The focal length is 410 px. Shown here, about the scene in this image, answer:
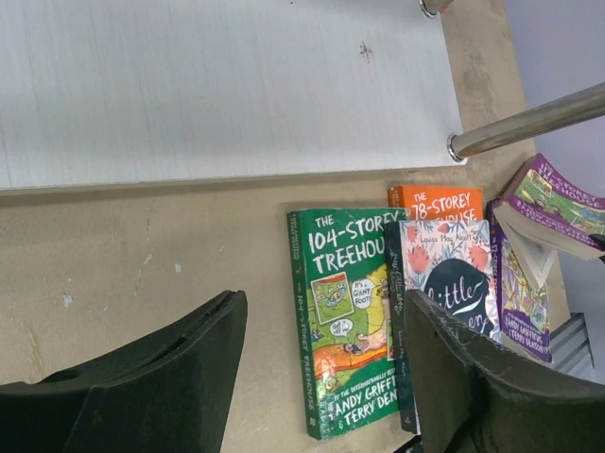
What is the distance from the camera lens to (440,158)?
0.403m

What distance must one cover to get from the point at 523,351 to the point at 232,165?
1.315 ft

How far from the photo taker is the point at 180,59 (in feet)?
0.876

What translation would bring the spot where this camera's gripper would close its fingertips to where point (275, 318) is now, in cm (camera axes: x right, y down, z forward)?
(-3.0, 5.2, 20.3)

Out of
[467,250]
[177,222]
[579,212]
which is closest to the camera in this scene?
[177,222]

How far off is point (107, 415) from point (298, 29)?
1.044ft

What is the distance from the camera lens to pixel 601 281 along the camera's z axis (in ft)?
2.055

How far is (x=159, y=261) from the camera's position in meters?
0.307

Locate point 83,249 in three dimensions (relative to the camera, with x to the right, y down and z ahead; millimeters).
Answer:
(-143, 15, 282)

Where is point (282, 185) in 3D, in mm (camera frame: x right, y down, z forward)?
(-17, -37, 371)

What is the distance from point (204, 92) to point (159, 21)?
0.049m

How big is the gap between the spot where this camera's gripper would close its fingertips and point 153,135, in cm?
16.3

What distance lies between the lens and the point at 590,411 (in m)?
0.040

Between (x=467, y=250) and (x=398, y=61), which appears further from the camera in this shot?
(x=467, y=250)

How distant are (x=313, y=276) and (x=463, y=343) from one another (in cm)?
26.3

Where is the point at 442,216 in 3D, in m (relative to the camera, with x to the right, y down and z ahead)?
(0.161, -0.011, 0.451)

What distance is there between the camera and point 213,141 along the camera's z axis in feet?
0.891

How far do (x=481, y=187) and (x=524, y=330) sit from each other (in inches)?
7.88

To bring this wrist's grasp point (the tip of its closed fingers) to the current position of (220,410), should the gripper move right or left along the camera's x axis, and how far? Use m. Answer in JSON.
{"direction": "left", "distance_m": 0.032}

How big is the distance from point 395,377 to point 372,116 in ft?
0.802

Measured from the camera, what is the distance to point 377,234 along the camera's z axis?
1.282 feet

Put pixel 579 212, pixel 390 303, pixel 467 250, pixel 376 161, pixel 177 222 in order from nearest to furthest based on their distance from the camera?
pixel 177 222 < pixel 376 161 < pixel 390 303 < pixel 467 250 < pixel 579 212

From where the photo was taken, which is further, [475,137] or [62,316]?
[475,137]

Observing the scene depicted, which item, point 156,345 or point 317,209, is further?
point 317,209

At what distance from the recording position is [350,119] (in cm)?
34.1

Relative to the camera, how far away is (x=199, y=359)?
0.103m

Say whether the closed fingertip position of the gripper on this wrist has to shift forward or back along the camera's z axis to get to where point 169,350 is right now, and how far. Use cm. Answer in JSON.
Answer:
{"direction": "back", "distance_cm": 5.7}
